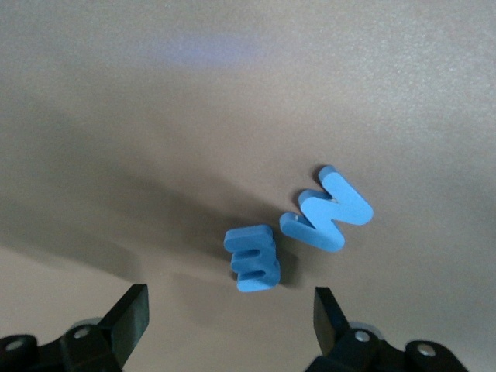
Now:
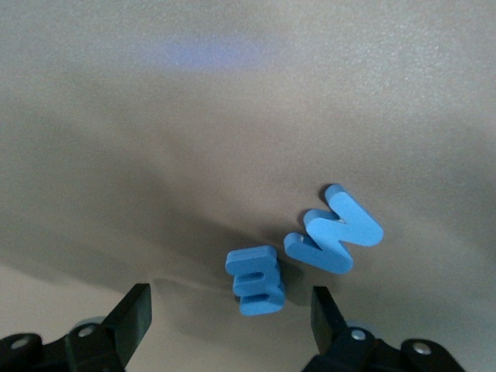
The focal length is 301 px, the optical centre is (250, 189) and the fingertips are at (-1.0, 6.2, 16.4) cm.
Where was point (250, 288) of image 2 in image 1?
[247, 265]
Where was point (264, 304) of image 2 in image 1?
[261, 281]
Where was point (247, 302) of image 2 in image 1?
[244, 279]
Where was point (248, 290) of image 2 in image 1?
[245, 266]
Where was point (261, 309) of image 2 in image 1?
[258, 286]
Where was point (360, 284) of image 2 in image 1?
[352, 263]
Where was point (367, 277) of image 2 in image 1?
[358, 256]
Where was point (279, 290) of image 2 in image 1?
[274, 267]
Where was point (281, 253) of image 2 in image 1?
[277, 232]
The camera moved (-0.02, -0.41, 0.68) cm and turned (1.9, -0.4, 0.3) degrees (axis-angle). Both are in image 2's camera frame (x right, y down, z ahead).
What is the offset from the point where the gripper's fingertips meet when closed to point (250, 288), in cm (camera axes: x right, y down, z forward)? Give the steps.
Match in image 1: (247, 265)
Lens distortion: small
Without the rotation = (247, 265) rotated by (-1.9, 0.4, -0.3) degrees = (250, 276)
Disparity in y = 276 - 288 = -12 px
Pixels from centre = 276 - 189 = 87 px
Depth = (focal length * move down - pixels from centre * move ahead) / disparity = (301 * (-0.41) - 87 * 0.68) / (-12) = (-123.41 - 59.16) / (-12) = -182.57 / (-12) = 15.2 cm
Right of the camera = (x - centre x) * depth / focal length = (250 - 250) * 15.2 / 301 = 0.0 cm
Down from the camera = (y - centre y) * depth / focal length = (288 - 189) * 15.2 / 301 = 5.0 cm
From the fingertips = (right, down, depth) - fingertips = (0.0, 5.0, 15.2) - (-1.0, 6.2, 16.4) = (1.0, -1.2, -1.2) cm
Between the fingers? maybe
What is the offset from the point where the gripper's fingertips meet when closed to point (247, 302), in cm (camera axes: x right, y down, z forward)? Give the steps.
Match in image 1: (244, 279)
Lens distortion: small
Without the rotation = (244, 279) rotated by (-1.9, 0.4, -0.3) degrees = (247, 290)
Disparity in y = 290 - 302 = -12 px
Pixels from centre = 290 - 189 = 101 px
Depth = (focal length * move down - pixels from centre * move ahead) / disparity = (301 * (-0.41) - 101 * 0.68) / (-12) = (-123.41 - 68.68) / (-12) = -192.09 / (-12) = 16.0 cm
Right of the camera = (x - centre x) * depth / focal length = (247 - 250) * 16.0 / 301 = -0.2 cm
Down from the camera = (y - centre y) * depth / focal length = (302 - 189) * 16.0 / 301 = 6.0 cm
From the fingertips = (right, down, depth) - fingertips = (-0.2, 6.0, 16.0) - (-1.0, 6.2, 16.4) = (0.8, -0.2, -0.4) cm
Between the fingers? yes
